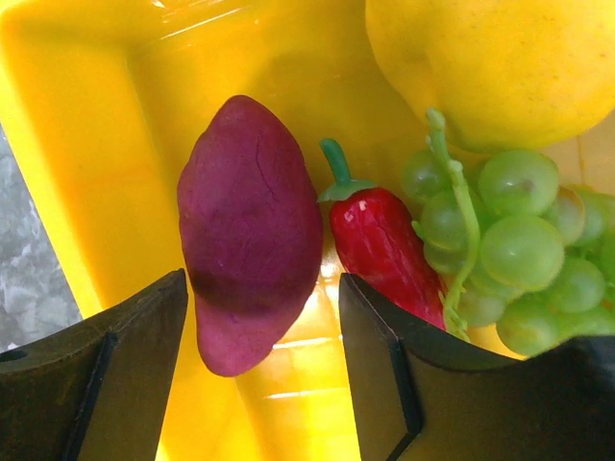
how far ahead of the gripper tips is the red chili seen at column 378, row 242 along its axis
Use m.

About 0.007 m.

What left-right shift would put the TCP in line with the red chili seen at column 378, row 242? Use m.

My estimate is 0.040 m right.

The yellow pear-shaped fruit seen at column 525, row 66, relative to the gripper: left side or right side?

Looks like right.

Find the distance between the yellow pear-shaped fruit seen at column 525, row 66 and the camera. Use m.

About 0.089 m from the camera.

